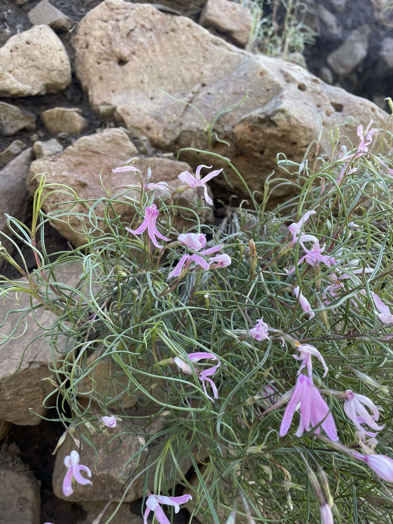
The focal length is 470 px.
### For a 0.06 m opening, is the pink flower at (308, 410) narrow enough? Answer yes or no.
Yes.

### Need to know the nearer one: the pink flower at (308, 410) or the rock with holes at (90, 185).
The pink flower.

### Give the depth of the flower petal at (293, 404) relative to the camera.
22 cm.

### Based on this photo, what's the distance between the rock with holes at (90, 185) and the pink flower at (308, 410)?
26 cm.

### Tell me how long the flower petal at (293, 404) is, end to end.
3 cm.

